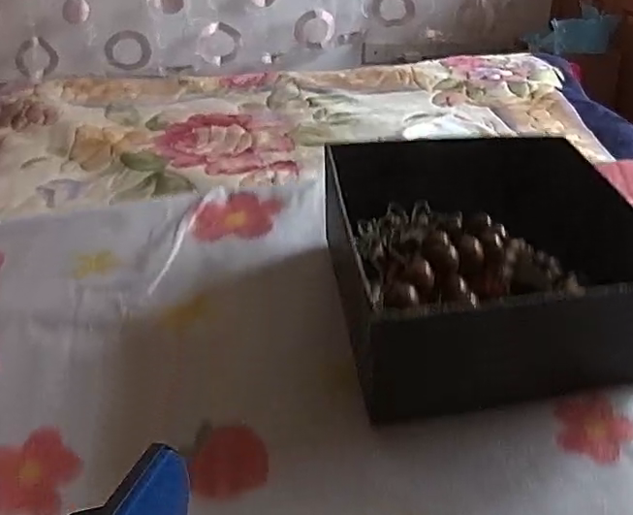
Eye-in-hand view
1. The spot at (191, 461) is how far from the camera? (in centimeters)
20.7 cm
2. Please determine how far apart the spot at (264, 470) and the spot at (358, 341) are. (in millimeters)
60 mm
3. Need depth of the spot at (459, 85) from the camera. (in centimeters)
126.1 cm
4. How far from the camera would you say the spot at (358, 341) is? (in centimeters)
22.3 cm
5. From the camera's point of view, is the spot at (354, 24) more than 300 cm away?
no
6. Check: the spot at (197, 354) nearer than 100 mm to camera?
no
